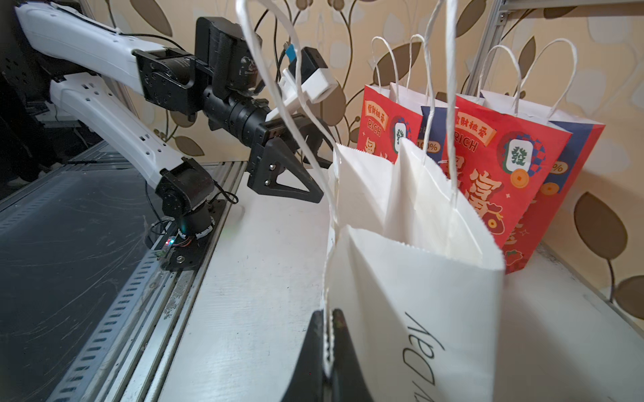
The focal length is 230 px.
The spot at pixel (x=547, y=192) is 17.1 cm above the table.
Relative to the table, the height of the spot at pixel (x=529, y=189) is 18.6 cm.
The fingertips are 26.0 cm off the table.
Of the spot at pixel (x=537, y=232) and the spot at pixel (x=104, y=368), the spot at pixel (x=104, y=368) is lower.
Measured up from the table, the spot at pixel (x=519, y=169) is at 20.2 cm.
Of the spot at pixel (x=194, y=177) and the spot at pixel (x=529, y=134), the spot at pixel (x=194, y=177) is lower.
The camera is 35.7 cm above the table.
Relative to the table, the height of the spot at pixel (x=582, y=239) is 5.4 cm.
